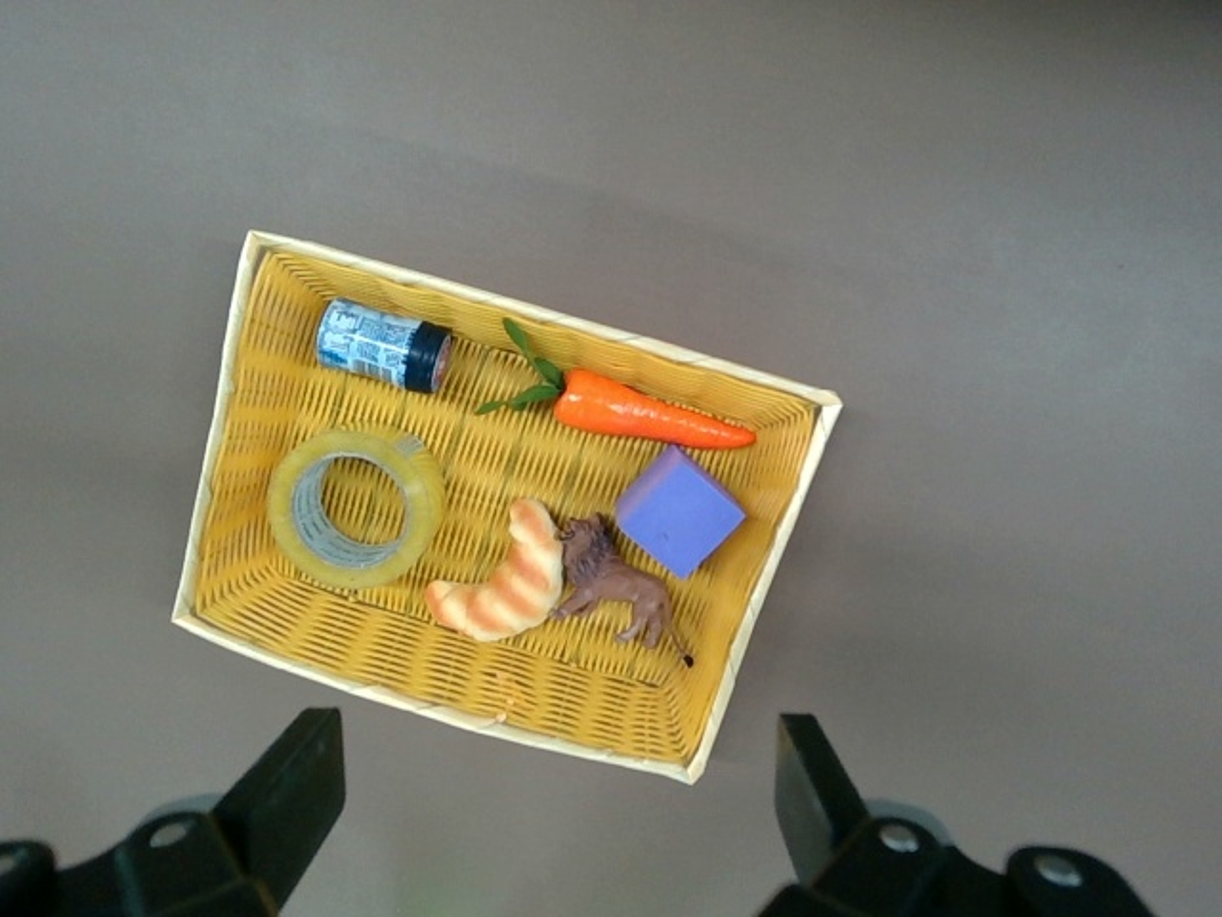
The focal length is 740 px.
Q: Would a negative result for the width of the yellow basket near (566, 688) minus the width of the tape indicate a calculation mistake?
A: yes
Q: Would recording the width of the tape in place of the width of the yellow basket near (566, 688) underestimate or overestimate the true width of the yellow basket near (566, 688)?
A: underestimate
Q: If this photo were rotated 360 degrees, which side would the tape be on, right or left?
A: left
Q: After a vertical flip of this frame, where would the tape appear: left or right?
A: left
